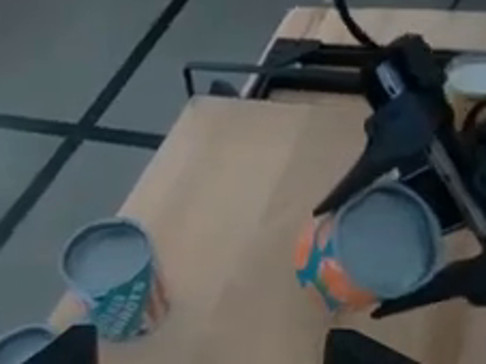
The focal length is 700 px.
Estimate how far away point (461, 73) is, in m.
0.677
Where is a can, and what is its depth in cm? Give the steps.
Position in the image: (108, 262)
Opposite edges: (96, 224), (130, 336)
Apparent size = √((130 − 96)² + (336 − 224)²) = 117 px
Actual size ≈ 8.0 cm
Distance = focal length × actual size ÷ apparent size = 700 × 8.0 ÷ 117 = 47.9 cm
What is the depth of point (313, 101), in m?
0.851
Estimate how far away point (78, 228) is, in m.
2.112
